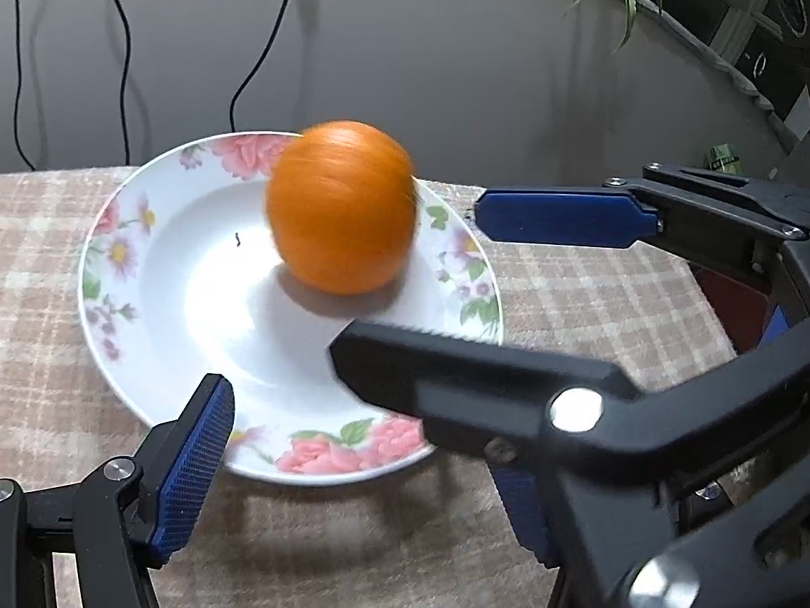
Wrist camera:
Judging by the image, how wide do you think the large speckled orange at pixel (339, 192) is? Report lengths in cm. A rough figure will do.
5 cm.
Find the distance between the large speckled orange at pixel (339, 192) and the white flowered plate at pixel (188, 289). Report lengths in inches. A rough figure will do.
3 in.
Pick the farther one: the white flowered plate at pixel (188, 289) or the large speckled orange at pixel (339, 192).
The white flowered plate.
